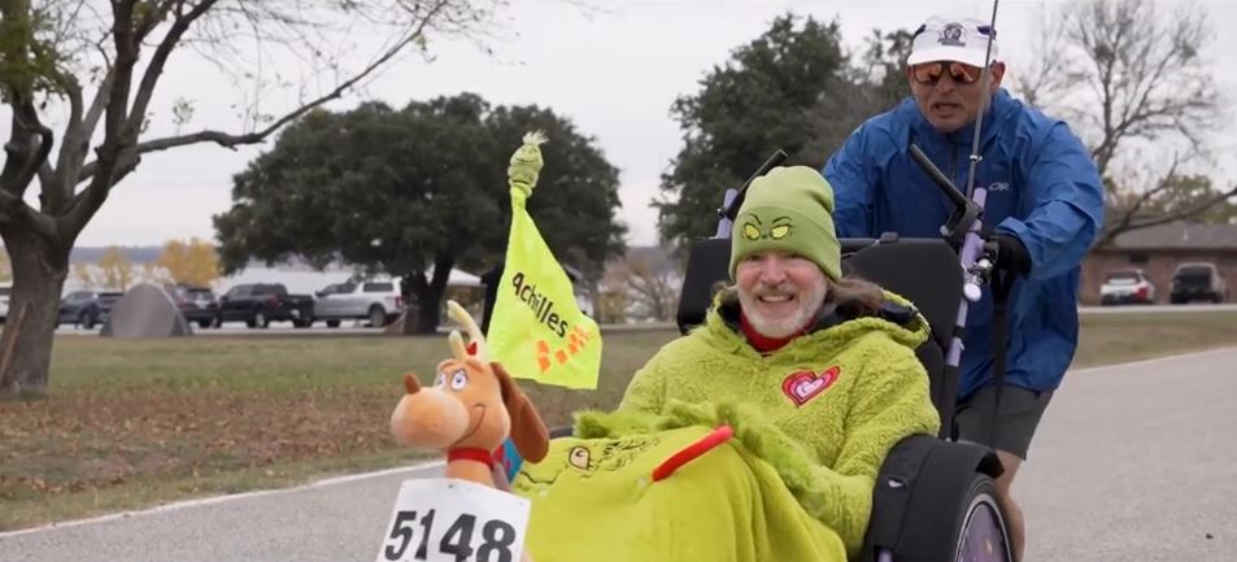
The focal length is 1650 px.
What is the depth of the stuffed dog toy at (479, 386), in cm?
296.1
